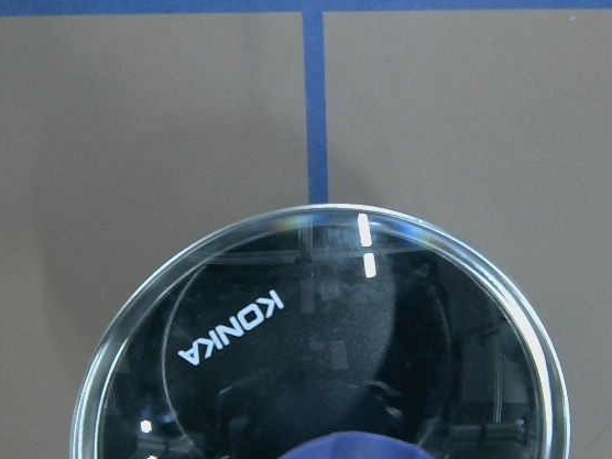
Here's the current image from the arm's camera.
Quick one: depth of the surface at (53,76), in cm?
24.4 centimetres
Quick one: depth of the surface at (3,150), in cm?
24.5 centimetres
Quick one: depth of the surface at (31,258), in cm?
25.1 centimetres
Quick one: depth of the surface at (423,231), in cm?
20.6 centimetres
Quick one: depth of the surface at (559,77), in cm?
26.2 centimetres
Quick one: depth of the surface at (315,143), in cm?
25.6 centimetres
